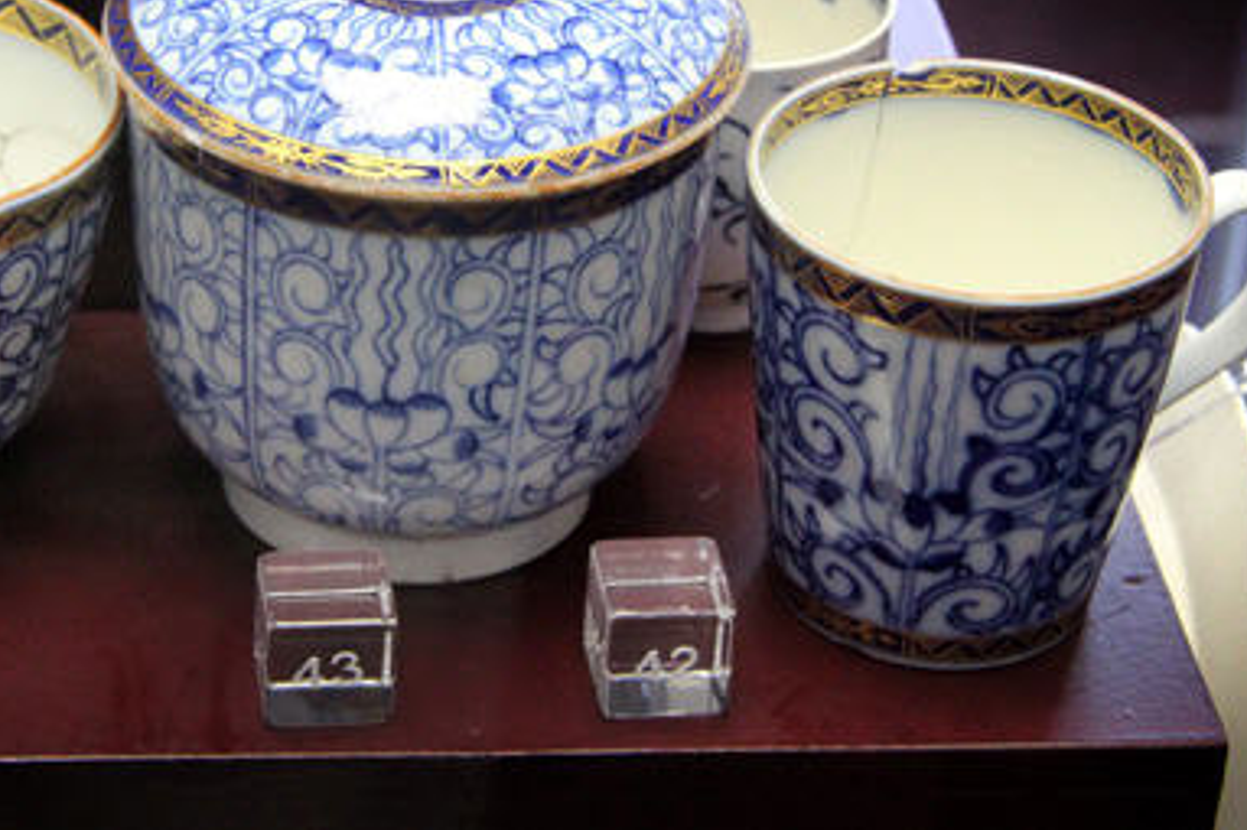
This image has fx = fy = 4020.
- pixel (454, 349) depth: 58.2 centimetres
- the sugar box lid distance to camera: 58.2 centimetres
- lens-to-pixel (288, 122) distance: 57.2 centimetres
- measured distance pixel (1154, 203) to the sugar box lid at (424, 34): 12.0 centimetres
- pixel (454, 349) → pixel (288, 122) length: 4.2 centimetres
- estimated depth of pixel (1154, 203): 61.6 centimetres
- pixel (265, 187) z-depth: 57.2 centimetres
